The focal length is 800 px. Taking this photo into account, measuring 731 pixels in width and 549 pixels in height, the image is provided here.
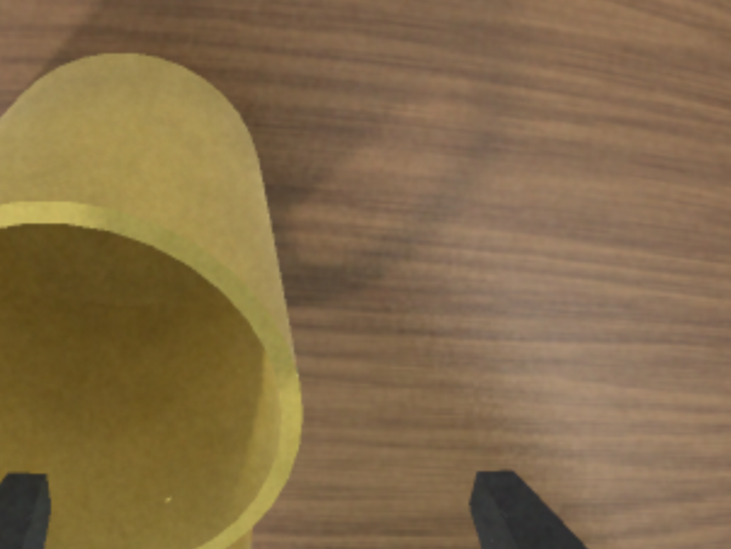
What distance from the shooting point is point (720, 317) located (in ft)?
0.804

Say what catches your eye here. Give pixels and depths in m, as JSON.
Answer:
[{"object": "mug", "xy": [88, 331], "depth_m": 0.188}]

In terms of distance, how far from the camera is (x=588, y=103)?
20.5cm

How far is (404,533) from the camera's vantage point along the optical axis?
26.3cm

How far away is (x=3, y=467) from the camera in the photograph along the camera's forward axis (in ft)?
0.440

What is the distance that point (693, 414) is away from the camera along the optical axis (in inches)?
10.32

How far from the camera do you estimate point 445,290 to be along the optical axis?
0.223 meters

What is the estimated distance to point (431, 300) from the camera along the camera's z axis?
0.733ft

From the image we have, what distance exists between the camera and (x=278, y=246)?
0.208 meters
